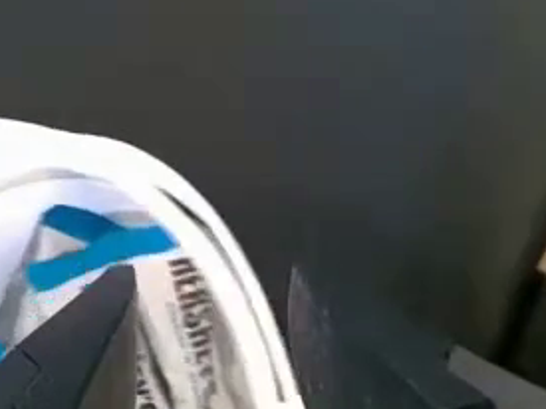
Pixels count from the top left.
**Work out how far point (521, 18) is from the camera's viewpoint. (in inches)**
9.6 in.

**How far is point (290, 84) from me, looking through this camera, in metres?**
0.251 m.

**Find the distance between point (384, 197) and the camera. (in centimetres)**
24.8 cm.

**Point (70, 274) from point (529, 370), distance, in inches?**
6.2 in.

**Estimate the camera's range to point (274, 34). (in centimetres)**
25.2 cm.

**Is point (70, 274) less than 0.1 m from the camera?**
No.

